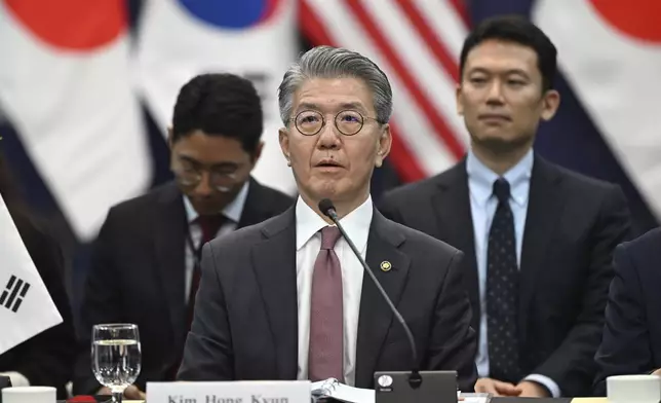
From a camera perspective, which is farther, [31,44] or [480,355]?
[31,44]

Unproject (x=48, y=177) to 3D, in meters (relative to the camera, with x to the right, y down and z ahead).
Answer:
(-1.17, -0.10, 11.52)

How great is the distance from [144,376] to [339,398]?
302cm

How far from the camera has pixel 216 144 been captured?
9234 millimetres

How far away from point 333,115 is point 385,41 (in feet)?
14.5

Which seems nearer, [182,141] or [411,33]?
[182,141]

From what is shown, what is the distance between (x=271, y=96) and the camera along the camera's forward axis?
36.5ft

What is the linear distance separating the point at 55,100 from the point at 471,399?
17.4 feet

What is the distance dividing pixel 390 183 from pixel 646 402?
5409 mm

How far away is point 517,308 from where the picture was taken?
9320mm

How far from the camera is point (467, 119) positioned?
32.1ft

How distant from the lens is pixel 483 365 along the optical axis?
30.3 feet

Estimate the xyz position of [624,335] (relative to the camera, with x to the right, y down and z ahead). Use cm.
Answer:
(80, 37, 755)

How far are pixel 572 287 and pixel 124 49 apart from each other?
111 inches

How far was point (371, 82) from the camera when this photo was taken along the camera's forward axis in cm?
711

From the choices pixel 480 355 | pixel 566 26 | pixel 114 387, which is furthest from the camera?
pixel 566 26

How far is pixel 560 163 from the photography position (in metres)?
11.5

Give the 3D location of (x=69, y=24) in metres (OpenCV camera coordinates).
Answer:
(-1.09, -0.74, 11.55)

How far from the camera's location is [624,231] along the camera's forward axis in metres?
9.51

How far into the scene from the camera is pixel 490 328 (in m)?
9.24

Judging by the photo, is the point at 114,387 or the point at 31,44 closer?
the point at 114,387

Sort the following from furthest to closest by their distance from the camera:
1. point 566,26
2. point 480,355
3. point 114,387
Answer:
point 566,26 > point 480,355 > point 114,387

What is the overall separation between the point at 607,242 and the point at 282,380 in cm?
342
